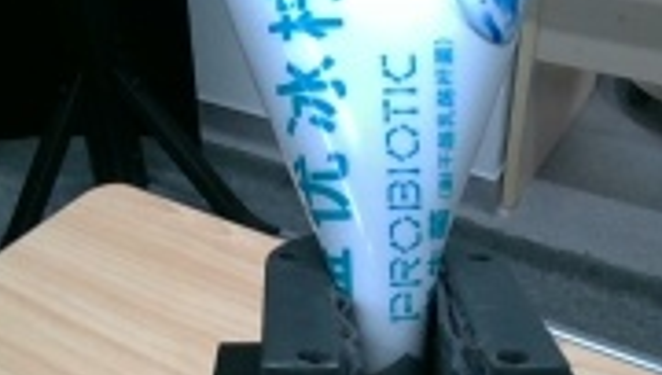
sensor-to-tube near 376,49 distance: 0.081m
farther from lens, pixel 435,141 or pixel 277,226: pixel 277,226
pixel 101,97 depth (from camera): 1.566m
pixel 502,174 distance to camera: 1.576m
